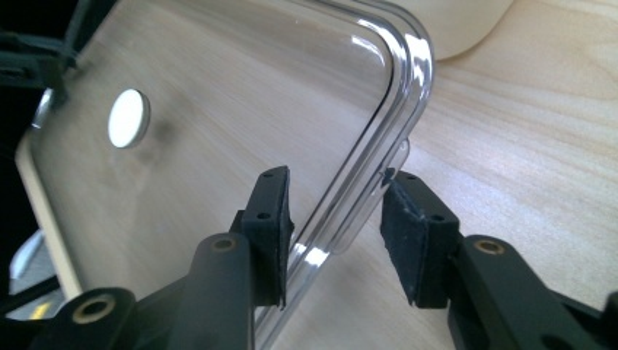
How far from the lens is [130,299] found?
5.9 centimetres

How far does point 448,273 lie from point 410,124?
0.08 meters

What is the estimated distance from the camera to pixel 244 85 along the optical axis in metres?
0.18

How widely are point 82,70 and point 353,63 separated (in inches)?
10.64

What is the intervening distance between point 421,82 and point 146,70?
0.20 m

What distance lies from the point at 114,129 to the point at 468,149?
19.3 centimetres

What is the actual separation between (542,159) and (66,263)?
0.27 m

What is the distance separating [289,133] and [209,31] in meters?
0.11

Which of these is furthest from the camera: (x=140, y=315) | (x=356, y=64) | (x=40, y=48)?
(x=40, y=48)

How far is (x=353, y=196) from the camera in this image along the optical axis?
5.19 inches

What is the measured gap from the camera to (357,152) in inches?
5.49

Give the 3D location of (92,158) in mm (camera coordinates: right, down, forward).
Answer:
(-161, -13, 235)

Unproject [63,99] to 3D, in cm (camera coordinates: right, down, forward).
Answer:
(-22.4, -6.9, 28.7)

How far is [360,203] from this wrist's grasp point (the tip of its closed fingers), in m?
0.02

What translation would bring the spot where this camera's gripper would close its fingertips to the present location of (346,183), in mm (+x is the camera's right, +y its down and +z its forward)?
(8, -5, 25)

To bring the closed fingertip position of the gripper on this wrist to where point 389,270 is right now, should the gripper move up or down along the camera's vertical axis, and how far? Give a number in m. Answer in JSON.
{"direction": "down", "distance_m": 0.028}

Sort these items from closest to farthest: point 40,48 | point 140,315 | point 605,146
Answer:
1. point 140,315
2. point 605,146
3. point 40,48

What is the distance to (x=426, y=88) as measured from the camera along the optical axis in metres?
0.13

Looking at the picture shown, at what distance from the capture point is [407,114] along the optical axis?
134 millimetres

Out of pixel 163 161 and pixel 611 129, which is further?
pixel 163 161

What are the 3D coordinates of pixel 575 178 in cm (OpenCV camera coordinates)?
(8.7, 0.1, 10.3)

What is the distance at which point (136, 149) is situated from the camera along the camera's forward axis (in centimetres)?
21.4

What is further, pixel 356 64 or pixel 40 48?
pixel 40 48

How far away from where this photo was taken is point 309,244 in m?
0.14

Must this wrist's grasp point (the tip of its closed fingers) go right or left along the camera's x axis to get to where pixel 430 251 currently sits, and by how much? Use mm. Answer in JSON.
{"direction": "right", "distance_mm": 19}

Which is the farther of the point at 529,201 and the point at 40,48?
the point at 40,48

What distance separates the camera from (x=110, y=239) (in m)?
0.20
